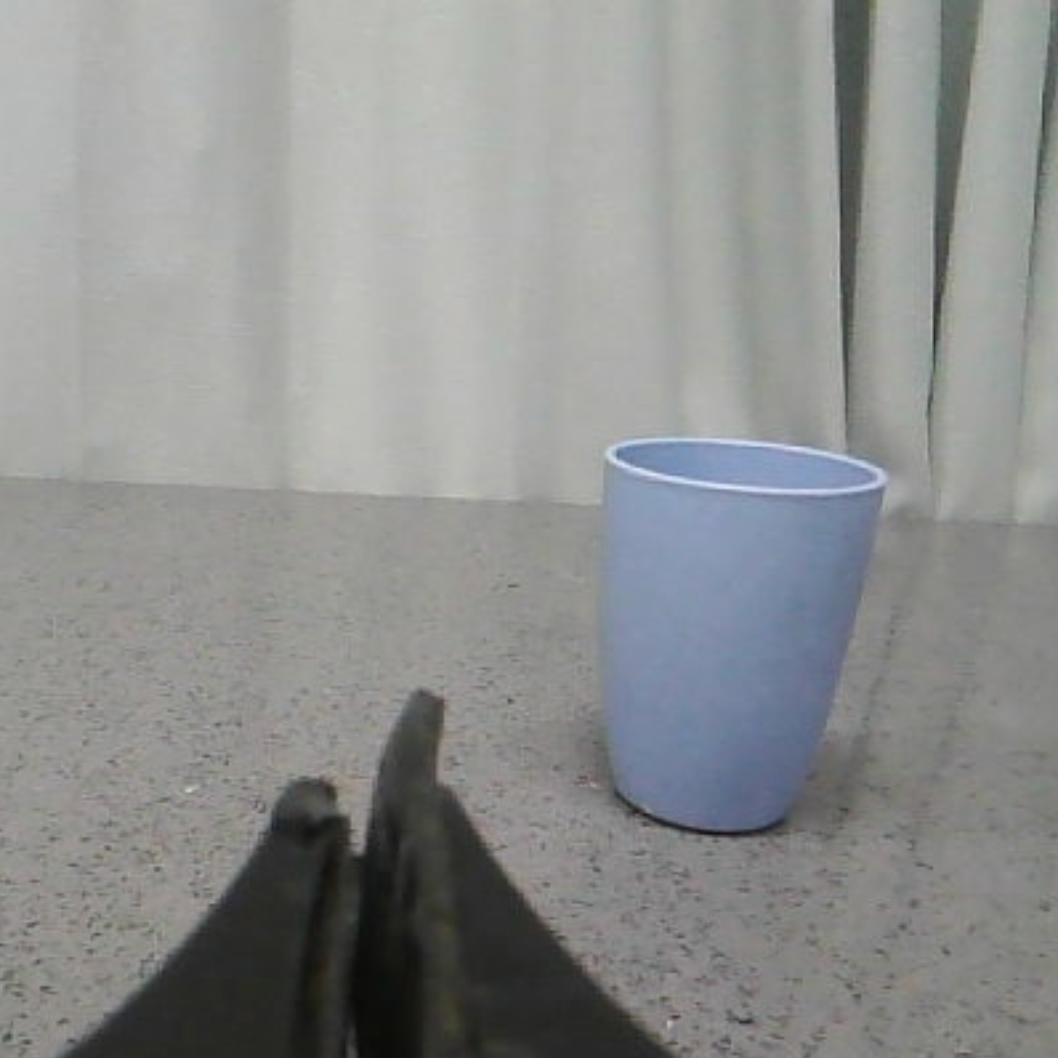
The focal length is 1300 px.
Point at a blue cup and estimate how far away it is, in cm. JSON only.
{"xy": [732, 631], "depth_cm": 35.5}
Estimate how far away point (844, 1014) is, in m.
0.300
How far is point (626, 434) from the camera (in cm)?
79.4
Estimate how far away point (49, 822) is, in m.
0.369
